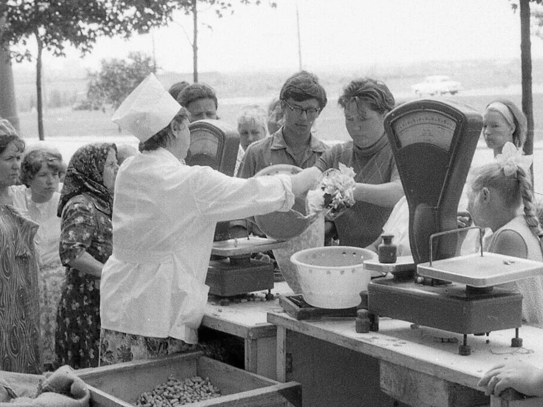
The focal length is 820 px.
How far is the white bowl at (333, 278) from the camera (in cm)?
255.1
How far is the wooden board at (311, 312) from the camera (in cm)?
258.4
